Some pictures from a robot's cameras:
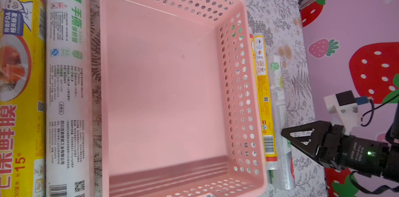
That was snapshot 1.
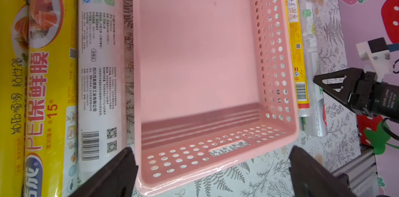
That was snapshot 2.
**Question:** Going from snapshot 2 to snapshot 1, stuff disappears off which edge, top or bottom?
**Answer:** Bottom

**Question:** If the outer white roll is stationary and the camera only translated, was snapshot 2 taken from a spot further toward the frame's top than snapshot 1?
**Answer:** No

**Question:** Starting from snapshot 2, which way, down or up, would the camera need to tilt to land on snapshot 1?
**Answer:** Up

